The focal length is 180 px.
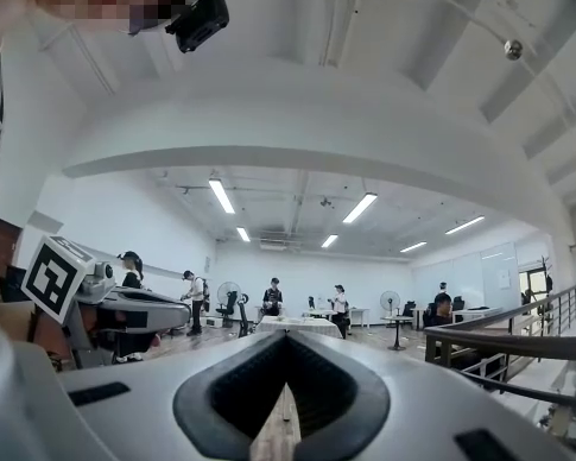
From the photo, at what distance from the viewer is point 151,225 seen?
351.2 cm

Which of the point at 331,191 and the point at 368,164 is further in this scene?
the point at 331,191

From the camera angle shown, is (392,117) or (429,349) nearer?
(429,349)

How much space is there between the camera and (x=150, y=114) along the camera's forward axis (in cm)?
138.4

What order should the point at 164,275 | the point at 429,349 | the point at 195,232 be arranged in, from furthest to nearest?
the point at 195,232, the point at 164,275, the point at 429,349

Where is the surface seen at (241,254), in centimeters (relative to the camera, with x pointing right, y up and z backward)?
(-165.5, -85.6, -623.8)

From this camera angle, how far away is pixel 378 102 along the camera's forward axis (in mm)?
1546

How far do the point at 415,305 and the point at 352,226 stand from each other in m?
3.97

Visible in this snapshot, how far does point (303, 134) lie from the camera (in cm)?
131.8

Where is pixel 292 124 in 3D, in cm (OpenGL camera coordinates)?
(3.8, 85.6, -135.0)

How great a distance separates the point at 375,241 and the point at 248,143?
6384mm

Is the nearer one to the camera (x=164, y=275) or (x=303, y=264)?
(x=164, y=275)

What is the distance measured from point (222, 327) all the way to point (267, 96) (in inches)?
250.59

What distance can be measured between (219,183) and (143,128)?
69.50 inches

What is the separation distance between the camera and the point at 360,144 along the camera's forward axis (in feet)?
4.34

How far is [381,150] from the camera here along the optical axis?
51.97 inches

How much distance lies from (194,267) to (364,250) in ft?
20.03

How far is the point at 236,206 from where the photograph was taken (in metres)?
5.25

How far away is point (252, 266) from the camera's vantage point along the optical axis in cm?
614.3

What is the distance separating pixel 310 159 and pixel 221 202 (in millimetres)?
2891

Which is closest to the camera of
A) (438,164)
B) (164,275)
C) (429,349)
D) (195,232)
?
(429,349)

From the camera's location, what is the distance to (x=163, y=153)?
1.29 m

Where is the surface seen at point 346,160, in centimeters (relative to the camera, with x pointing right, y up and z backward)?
(45.2, 54.9, -134.1)
